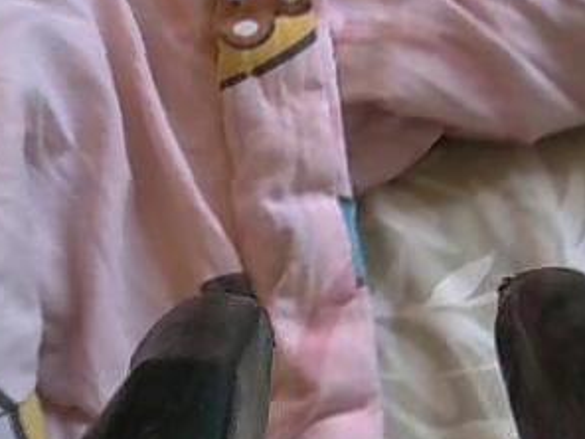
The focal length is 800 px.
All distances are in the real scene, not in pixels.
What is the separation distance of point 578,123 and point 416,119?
73 mm

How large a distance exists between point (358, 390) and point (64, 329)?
9.9cm

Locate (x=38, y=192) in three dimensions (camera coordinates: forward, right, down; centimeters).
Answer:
(26.2, -8.0, -0.8)

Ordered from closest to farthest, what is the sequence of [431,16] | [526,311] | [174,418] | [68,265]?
[174,418] → [526,311] → [68,265] → [431,16]

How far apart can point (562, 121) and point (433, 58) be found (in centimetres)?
6.4

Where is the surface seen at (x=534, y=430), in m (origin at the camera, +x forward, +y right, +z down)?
(0.087, 0.028, 0.024)

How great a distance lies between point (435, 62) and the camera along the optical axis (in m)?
0.307

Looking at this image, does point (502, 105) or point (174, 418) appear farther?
point (502, 105)

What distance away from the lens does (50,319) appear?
0.257m

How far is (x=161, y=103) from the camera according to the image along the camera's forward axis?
30.2 cm

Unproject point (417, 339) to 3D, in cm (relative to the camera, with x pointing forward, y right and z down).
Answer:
(29.4, 4.7, 4.6)

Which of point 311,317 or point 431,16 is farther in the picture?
point 431,16

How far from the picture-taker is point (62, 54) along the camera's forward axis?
11.36 inches

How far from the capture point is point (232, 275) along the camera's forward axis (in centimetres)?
28.2

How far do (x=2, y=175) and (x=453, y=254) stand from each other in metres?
0.166

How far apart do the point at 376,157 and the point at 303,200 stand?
0.049 meters

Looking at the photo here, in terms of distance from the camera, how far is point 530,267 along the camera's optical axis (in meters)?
0.308

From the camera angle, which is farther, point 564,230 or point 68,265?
point 564,230

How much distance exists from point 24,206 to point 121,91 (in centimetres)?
6.7

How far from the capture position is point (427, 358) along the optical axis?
290mm

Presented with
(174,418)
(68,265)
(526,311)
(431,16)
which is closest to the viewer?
(174,418)

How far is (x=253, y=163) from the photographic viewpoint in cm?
28.7

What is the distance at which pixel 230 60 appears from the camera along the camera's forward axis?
0.300m
